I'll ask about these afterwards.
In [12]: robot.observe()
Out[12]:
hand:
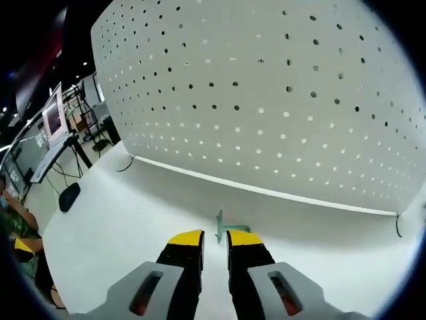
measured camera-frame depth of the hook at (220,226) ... 172 millimetres
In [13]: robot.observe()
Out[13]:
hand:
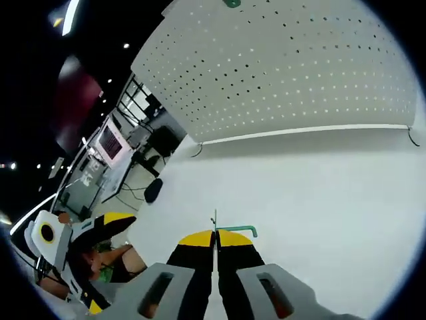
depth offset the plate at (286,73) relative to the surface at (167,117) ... -1982 millimetres
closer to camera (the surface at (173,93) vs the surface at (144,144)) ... the surface at (173,93)
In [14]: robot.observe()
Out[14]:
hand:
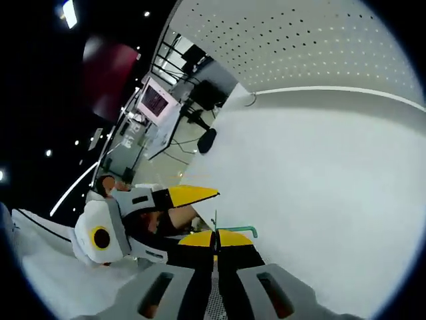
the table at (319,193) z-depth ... 178 millimetres
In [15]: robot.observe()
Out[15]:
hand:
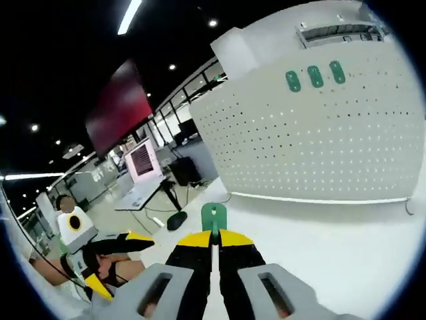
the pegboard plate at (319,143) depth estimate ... 247 millimetres
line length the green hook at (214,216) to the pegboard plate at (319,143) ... 276 millimetres
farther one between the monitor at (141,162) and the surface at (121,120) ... the monitor at (141,162)
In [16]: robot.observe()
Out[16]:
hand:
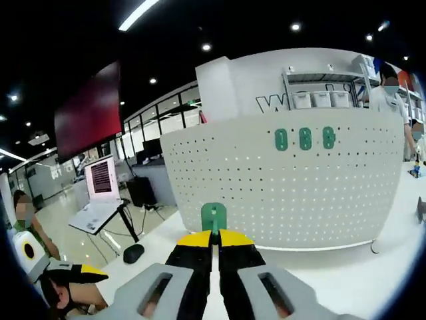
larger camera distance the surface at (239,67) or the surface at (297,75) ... the surface at (239,67)
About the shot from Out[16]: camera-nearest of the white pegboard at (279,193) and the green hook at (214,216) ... the green hook
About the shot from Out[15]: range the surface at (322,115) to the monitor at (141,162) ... 877 millimetres
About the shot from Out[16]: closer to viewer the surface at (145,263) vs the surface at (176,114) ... the surface at (145,263)
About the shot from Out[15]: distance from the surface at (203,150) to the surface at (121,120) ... 1773 millimetres
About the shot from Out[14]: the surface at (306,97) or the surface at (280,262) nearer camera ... the surface at (280,262)
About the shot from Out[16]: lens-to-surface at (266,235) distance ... 340 millimetres
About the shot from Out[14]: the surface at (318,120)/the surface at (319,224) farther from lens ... the surface at (318,120)
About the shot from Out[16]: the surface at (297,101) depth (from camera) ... 1612 millimetres
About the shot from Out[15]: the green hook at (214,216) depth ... 130 millimetres
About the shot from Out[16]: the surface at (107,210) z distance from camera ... 502 millimetres
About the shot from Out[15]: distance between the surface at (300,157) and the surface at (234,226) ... 269 millimetres
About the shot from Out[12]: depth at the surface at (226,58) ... 105 millimetres
